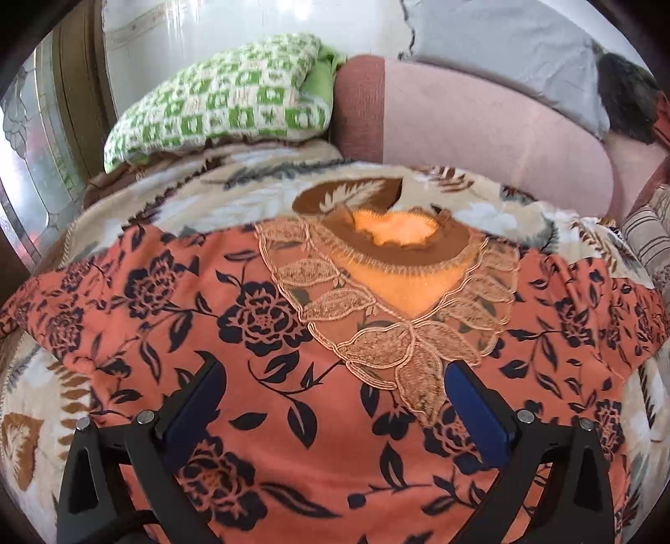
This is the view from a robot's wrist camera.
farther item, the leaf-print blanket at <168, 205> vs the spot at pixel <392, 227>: The leaf-print blanket at <168, 205>
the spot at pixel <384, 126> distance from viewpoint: 16 in
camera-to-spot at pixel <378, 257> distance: 9 in
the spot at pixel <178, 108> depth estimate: 13 in
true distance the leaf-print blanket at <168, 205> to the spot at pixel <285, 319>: 11 in
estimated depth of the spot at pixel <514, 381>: 6 in
